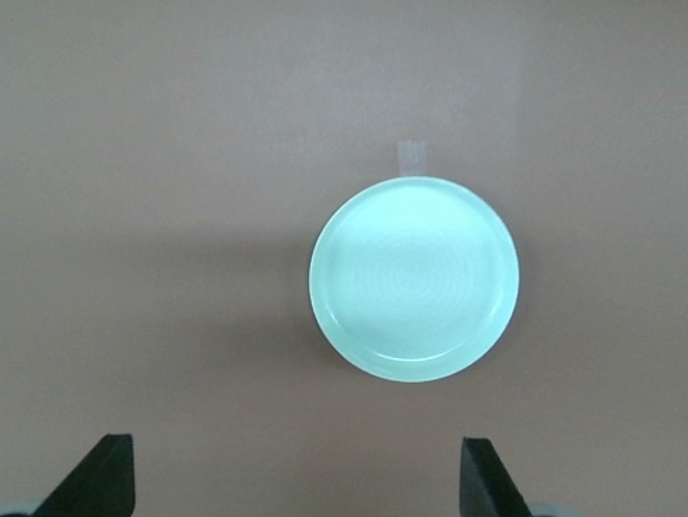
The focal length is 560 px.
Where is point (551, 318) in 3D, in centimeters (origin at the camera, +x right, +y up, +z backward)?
(18.9, -5.4, -50.9)

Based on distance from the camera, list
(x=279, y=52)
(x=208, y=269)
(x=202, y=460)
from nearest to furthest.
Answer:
1. (x=279, y=52)
2. (x=208, y=269)
3. (x=202, y=460)

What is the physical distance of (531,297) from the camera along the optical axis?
50.6 centimetres

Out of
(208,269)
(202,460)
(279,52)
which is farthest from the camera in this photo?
(202,460)

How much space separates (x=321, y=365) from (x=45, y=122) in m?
0.33

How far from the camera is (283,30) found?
46.1 cm

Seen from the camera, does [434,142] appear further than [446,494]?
No

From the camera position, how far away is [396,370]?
0.51 m

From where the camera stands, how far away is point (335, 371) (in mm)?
517

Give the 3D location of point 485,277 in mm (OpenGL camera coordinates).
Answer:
(126, -16, -498)

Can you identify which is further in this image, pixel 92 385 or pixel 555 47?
pixel 92 385

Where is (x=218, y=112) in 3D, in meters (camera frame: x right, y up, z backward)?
(-0.109, 0.126, -0.473)

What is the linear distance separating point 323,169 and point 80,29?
239 millimetres

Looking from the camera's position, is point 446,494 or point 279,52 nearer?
point 279,52

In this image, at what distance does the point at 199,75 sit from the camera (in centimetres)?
46.7

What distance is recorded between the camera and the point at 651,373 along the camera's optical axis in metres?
0.52

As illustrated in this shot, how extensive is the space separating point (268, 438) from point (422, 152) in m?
0.30

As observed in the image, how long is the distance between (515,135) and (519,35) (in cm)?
8.4

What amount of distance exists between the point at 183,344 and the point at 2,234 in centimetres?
19.1

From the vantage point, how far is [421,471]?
1.754 feet

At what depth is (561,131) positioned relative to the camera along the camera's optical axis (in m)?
0.48

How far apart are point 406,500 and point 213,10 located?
1.575 ft

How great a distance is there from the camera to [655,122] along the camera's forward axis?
478 millimetres
